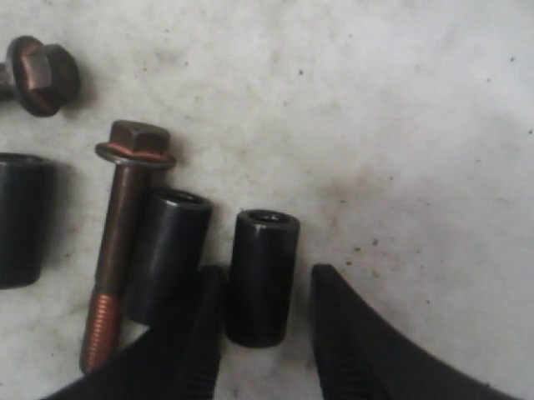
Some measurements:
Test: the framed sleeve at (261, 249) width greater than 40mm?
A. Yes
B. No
B

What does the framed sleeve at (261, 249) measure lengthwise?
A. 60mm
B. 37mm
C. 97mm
B

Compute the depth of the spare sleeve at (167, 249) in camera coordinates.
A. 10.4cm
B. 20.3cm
A

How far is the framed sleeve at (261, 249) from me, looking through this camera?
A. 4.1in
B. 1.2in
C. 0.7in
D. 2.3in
A

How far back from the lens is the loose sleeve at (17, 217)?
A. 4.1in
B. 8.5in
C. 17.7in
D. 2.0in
A

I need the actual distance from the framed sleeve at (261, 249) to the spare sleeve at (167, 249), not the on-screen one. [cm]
2.4cm

